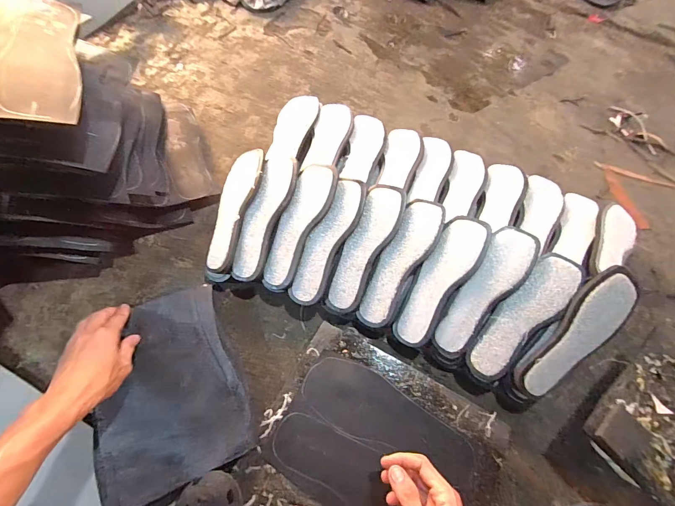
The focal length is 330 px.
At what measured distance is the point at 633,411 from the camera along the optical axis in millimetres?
463

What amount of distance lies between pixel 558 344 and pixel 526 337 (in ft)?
0.15

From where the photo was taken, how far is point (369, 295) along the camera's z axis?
57.2cm

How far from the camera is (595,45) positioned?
2.973ft

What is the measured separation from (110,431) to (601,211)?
91.0 cm

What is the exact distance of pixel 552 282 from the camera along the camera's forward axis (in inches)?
21.00

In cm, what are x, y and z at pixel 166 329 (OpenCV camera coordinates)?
(-27.7, 12.3, 53.4)

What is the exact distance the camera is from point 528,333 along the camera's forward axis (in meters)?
0.52

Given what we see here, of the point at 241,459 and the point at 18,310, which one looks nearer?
the point at 241,459

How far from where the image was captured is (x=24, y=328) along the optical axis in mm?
576

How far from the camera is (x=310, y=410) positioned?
509 millimetres

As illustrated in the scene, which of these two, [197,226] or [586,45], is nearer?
[197,226]

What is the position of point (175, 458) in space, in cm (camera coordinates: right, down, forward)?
(-23.3, 29.7, 47.5)

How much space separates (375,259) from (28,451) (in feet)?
1.60

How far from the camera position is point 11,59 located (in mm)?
457

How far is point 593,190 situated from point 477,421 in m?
0.60

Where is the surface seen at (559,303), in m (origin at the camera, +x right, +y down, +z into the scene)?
(0.352, 0.080, 0.523)

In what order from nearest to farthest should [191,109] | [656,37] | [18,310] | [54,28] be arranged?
[54,28] → [18,310] → [191,109] → [656,37]

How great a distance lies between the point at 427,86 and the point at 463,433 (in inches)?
31.42

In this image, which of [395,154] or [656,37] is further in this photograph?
[656,37]

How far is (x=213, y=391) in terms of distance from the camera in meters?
0.51

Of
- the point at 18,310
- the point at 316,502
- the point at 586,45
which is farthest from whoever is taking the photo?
the point at 586,45

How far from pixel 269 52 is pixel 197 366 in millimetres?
800
